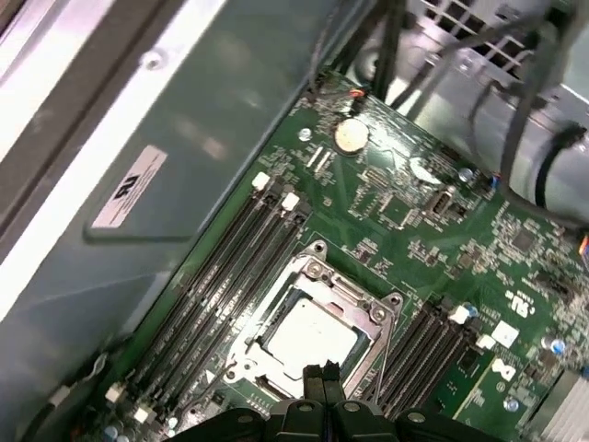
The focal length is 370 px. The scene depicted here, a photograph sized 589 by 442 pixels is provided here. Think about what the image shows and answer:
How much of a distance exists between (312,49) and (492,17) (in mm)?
102

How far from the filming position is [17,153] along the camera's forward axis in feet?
0.242

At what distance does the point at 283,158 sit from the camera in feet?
0.734

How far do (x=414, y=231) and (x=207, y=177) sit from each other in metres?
0.126

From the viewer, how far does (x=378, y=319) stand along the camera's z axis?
0.696 ft

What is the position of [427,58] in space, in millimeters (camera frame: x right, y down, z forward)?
(87, -109, 234)

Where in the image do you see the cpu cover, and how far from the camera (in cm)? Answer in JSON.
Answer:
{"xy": [358, 300], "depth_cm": 21.5}

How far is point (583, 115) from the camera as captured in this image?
14.6cm

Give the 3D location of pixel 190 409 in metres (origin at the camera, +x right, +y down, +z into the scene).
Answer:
(-0.062, 0.111, 0.220)

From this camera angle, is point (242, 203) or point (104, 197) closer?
point (104, 197)

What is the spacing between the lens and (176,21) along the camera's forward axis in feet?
0.249

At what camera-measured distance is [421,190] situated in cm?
22.2

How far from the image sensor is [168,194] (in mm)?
146

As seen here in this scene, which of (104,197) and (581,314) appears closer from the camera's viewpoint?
(104,197)

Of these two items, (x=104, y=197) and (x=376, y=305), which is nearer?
(x=104, y=197)

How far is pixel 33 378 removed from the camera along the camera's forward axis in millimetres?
143

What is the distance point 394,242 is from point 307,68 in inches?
4.52
